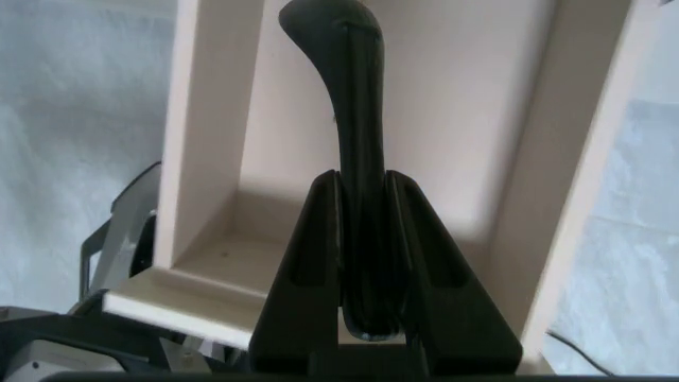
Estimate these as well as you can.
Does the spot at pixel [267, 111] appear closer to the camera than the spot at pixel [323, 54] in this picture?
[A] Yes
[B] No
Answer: B
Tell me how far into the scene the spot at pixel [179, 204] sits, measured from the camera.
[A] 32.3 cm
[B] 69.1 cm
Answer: A
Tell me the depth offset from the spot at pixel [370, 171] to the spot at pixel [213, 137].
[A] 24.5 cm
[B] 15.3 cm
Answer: A
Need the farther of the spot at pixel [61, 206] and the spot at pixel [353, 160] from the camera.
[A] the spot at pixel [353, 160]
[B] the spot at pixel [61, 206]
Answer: B
